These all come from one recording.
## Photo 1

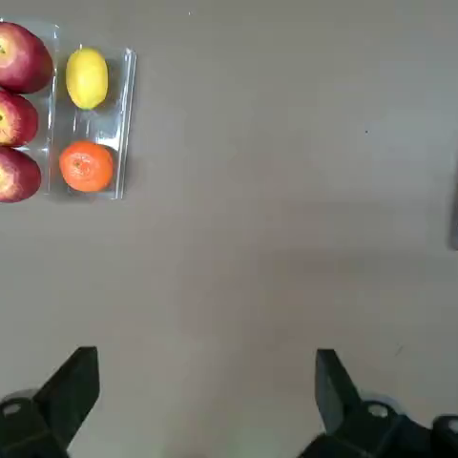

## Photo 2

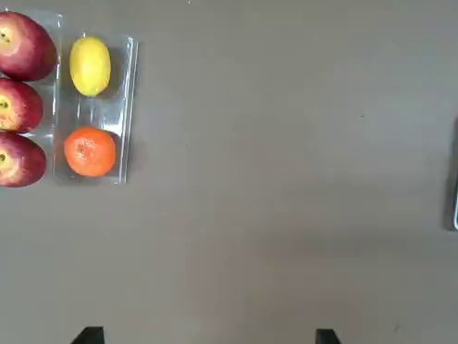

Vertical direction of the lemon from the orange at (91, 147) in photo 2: up
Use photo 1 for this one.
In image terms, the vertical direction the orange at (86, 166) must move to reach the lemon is up.
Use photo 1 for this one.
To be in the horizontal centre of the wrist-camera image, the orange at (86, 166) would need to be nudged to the right.
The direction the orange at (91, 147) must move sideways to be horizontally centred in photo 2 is right.
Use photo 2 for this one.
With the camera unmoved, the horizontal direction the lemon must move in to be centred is right.
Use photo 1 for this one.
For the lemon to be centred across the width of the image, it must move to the right.
